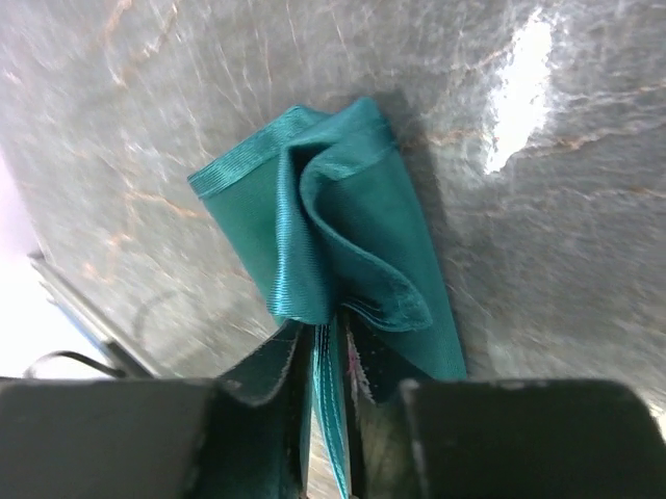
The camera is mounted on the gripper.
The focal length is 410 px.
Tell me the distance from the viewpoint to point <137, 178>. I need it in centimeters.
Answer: 23.2 centimeters
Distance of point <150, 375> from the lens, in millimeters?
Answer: 385 millimeters
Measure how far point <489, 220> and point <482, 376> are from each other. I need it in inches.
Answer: 2.1 inches
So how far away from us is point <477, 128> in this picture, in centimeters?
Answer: 9.9 centimeters
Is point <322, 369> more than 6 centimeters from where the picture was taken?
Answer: yes
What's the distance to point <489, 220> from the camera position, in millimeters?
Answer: 107 millimeters
